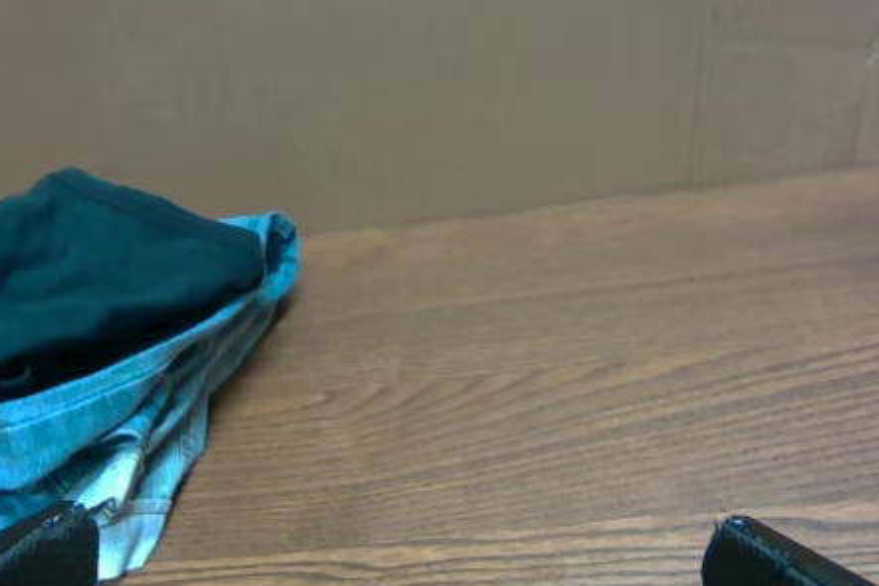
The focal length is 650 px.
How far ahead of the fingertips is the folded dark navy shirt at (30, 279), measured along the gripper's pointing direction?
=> About 22.4 cm
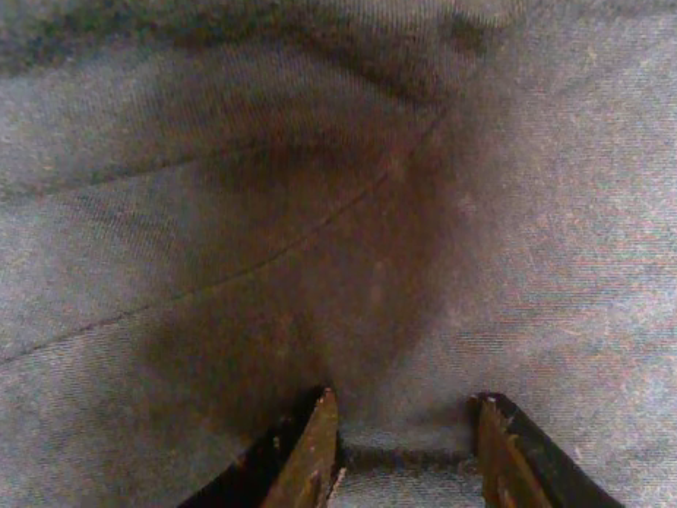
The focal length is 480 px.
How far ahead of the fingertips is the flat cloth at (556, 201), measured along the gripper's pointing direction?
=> About 1.2 cm
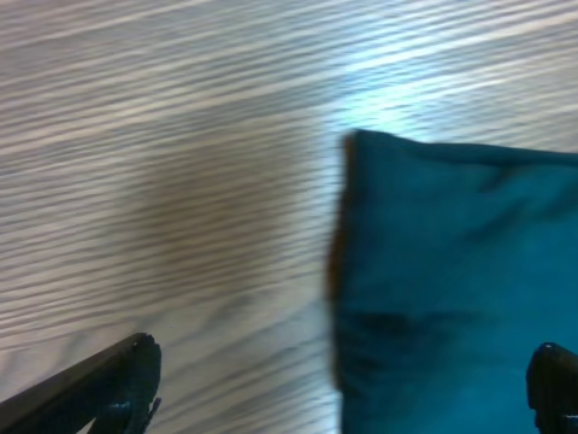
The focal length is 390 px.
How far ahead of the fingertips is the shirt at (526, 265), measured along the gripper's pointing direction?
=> About 9.4 cm
